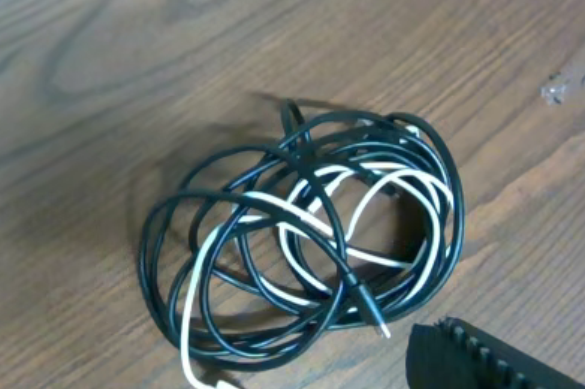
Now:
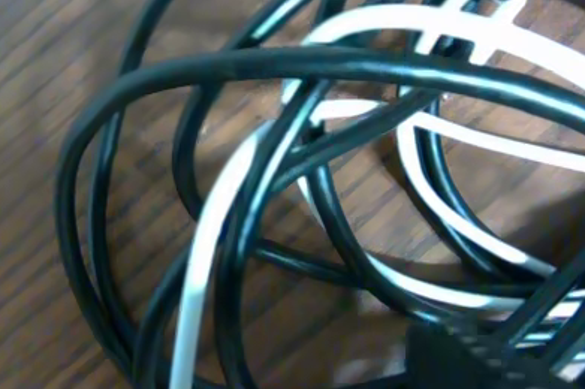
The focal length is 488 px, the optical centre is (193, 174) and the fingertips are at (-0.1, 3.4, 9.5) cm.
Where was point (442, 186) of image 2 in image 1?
[296, 254]
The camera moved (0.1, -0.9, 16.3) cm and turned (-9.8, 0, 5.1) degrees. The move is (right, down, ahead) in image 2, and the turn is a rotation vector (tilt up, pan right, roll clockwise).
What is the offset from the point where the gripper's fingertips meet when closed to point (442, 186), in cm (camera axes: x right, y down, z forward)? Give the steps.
Same point in image 1: (296, 254)
Lens distortion: small
Corrected for the turn = (296, 254) rotated by (9.8, 0, -5.1) degrees = (298, 161)
Shift in x = 298 − 442 = -144 px
Pixels from centre = 298 − 193 = 105 px
Depth = (focal length × move right − pixels from centre × move ahead) / shift = (488 × 0.1 − 105 × 16.3) / (-144) = (48.8 − 1711.5) / (-144) = -1662.7 / (-144) = 11.5 cm
Right of the camera = (x − centre x) × depth / focal length = (442 − 193) × 11.5 / 488 = 5.9 cm
Down from the camera = (y − centre y) × depth / focal length = (186 − 174) × 11.5 / 488 = 0.3 cm
From the fingertips = (right, down, depth) − fingertips = (5.9, 0.3, 11.5) − (-0.1, 3.4, 9.5) = (6.0, -3.1, 2.0) cm
Is that point where the fingertips would close? no
